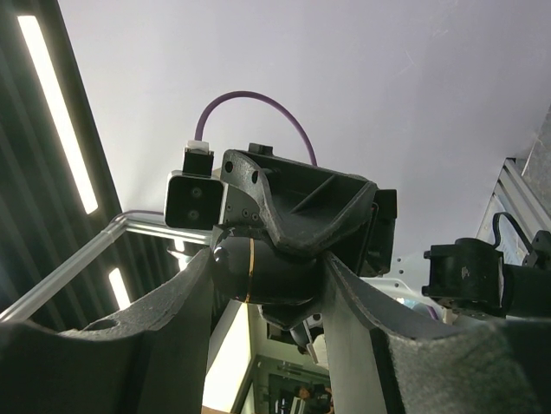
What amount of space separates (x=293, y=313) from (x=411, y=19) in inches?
23.32

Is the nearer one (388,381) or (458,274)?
(388,381)

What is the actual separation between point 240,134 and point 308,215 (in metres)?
0.626

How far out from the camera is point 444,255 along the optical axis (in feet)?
1.368

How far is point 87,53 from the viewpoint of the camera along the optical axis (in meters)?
0.746

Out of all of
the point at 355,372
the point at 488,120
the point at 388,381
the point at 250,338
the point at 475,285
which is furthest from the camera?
the point at 250,338

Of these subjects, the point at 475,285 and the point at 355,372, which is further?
the point at 475,285

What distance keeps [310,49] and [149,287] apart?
117.25 inches

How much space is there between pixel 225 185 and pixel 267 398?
490.5cm

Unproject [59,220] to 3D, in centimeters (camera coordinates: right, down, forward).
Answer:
(-135.2, 8.7, 209.4)

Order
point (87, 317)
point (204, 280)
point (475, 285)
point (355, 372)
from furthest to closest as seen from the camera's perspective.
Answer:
point (87, 317) → point (475, 285) → point (204, 280) → point (355, 372)

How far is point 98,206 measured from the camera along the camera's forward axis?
2.385m

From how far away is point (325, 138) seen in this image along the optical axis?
0.708 m

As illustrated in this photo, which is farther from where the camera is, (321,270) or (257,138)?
(257,138)

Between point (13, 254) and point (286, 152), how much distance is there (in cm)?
186.6

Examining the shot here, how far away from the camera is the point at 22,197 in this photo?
1852 millimetres

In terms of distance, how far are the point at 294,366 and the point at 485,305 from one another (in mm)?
4368

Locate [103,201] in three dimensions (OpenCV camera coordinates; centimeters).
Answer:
(-124.2, -3.8, 242.7)

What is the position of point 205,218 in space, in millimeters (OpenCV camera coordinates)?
(-55, 9, 269)

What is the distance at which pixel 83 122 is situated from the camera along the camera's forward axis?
2163 mm

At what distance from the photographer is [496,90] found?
0.579m

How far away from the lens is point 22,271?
74.60 inches

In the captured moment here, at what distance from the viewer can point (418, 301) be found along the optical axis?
0.431 meters
